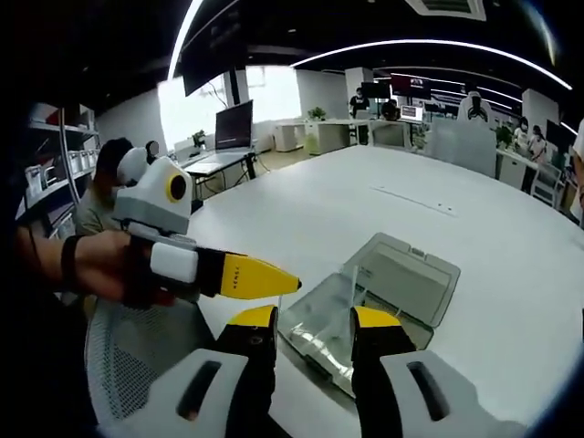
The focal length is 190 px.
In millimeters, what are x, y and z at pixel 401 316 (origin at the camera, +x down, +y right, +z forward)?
(113, 114, 194)

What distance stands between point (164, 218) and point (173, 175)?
0.126 feet

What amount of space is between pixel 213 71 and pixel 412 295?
3.363 ft

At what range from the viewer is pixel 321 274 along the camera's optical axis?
32.6cm

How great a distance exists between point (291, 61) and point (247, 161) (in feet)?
16.72

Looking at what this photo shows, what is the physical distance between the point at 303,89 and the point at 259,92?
137.0 centimetres

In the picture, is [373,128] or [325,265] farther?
[373,128]

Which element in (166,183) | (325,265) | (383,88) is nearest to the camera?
(166,183)

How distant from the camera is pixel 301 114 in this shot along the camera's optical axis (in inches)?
192.14

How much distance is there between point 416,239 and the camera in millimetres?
365

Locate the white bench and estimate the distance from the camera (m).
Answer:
(364, 210), 0.490 m

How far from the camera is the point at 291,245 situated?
1.324 ft

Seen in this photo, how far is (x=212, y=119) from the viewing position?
11.158ft

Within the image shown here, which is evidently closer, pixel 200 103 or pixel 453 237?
pixel 453 237

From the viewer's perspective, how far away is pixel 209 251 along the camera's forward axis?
0.341 ft

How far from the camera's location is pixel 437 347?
0.17 meters

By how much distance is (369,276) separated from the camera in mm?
265

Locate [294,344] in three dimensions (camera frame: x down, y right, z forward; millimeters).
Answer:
(131, -14, 178)
